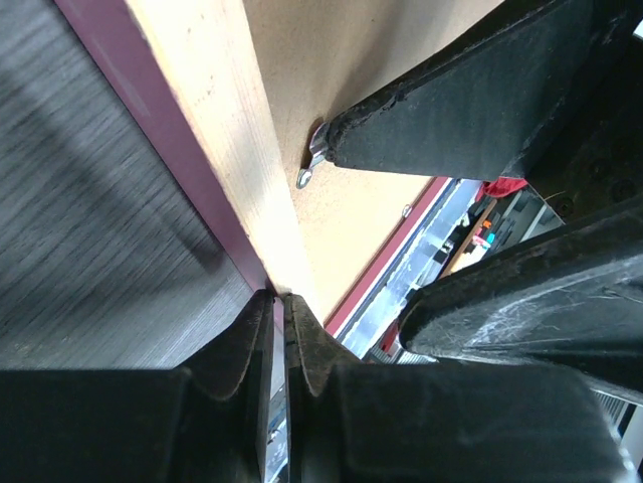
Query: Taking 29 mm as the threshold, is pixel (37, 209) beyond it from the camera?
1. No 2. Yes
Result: 2
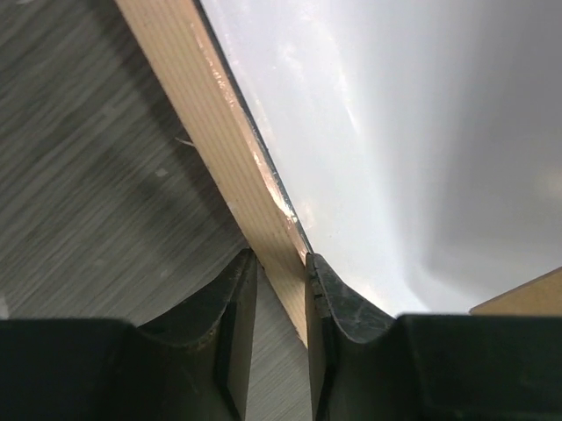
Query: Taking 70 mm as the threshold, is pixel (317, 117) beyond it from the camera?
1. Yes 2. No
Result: 1
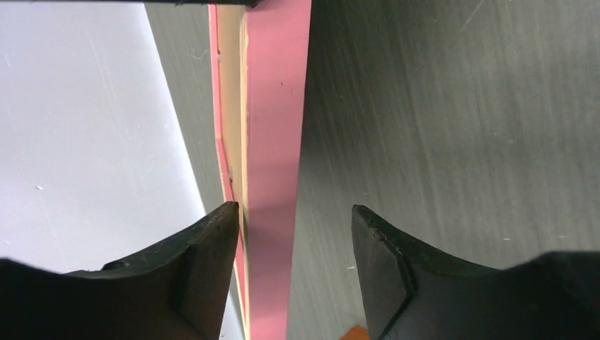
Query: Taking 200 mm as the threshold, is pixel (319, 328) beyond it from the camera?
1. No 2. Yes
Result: 2
